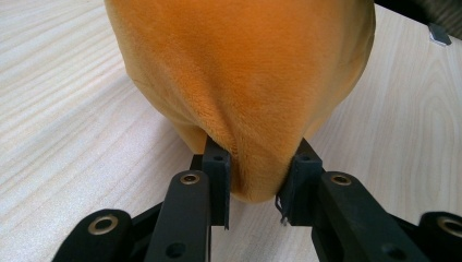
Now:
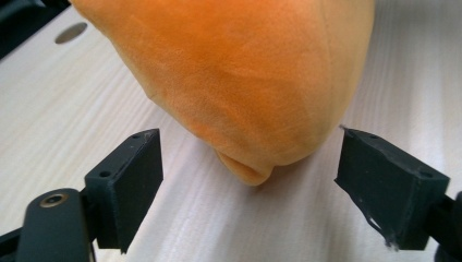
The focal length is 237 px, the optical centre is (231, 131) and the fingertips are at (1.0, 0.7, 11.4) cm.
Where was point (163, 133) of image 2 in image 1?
[114, 106]
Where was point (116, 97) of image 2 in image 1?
[66, 43]
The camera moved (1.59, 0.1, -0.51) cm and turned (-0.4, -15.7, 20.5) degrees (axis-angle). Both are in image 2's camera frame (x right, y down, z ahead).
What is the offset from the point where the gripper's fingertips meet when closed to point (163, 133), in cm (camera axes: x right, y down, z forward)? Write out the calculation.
Match in image 1: (114, 106)
Lens distortion: small
With the camera's turn undone = (114, 106) rotated by (0.4, 15.7, -20.5) degrees = (184, 135)
Shift in x = 184 − 163 = 21 px
Pixels from centre = 184 − 231 = -47 px
Depth = (focal length × move right − pixels from centre × move ahead) ÷ shift = (237 × 1.59 − (-47) × (-0.51)) ÷ 21 = (376.83 − 23.97) ÷ 21 = 352.86 ÷ 21 = 16.8 cm
Right of the camera = (x − centre x) × depth ÷ focal length = (163 − 231) × 16.8 ÷ 237 = -4.8 cm
Down from the camera = (y − centre y) × depth ÷ focal length = (133 − 131) × 16.8 ÷ 237 = 0.1 cm
Offset = (right, down, depth) − fingertips = (-4.8, 0.1, 16.8) − (1.0, 0.7, 11.4) = (-5.8, -0.6, 5.4) cm
Between the fingers? no
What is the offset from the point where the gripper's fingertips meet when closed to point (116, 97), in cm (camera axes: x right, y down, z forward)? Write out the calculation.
Match in image 1: (66, 43)
Lens distortion: small
With the camera's turn undone = (66, 43) rotated by (0.4, 15.7, -20.5) degrees = (131, 98)
Shift in x = 131 − 116 = 15 px
Pixels from centre = 131 − 231 = -100 px
Depth = (focal length × move right − pixels from centre × move ahead) ÷ shift = (237 × 1.59 − (-100) × (-0.51)) ÷ 15 = (376.83 − 51) ÷ 15 = 325.83 ÷ 15 = 21.7 cm
Right of the camera = (x − centre x) × depth ÷ focal length = (116 − 231) × 21.7 ÷ 237 = -10.5 cm
Down from the camera = (y − centre y) × depth ÷ focal length = (97 − 131) × 21.7 ÷ 237 = -3.1 cm
Offset = (right, down, depth) − fingertips = (-10.5, -3.1, 21.7) − (1.0, 0.7, 11.4) = (-11.5, -3.8, 10.3) cm
Between the fingers? no
